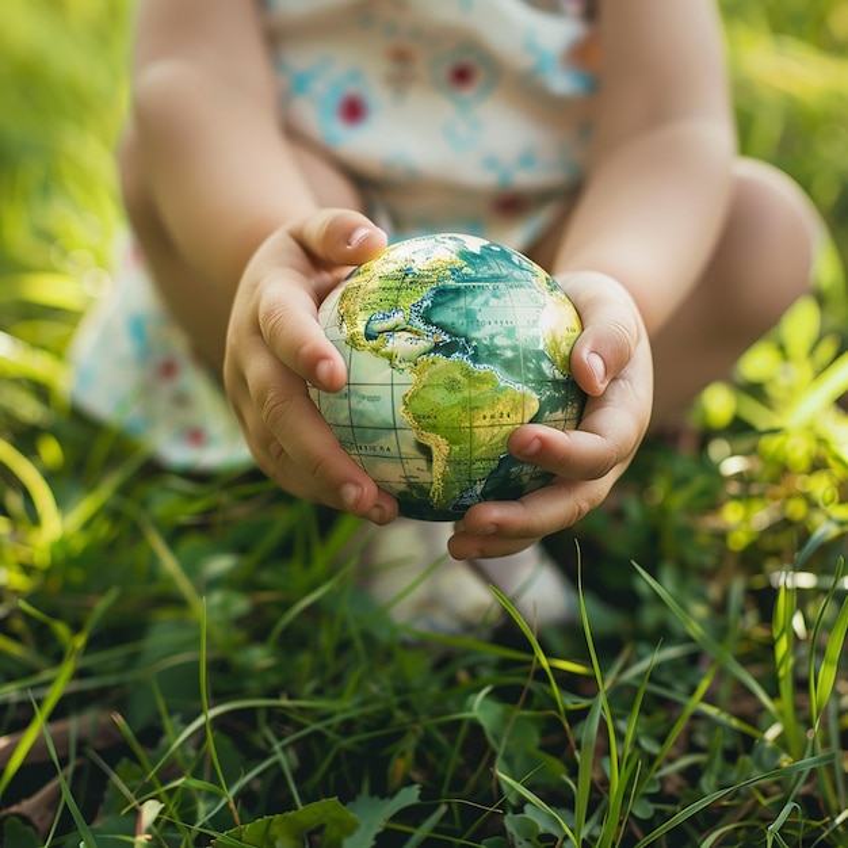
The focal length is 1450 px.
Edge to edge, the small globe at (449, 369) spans 8.5cm.
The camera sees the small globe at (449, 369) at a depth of 42.9cm.
